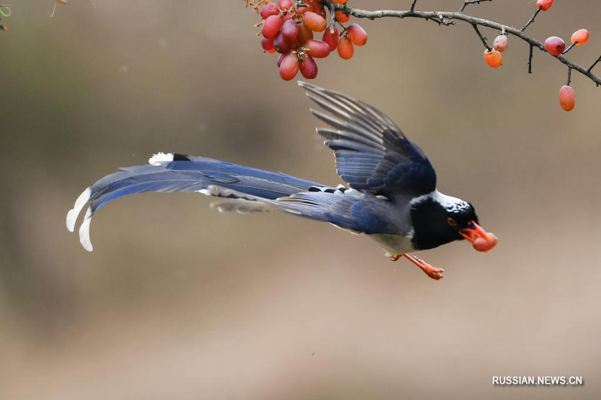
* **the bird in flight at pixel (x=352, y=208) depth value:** 134.5 cm.
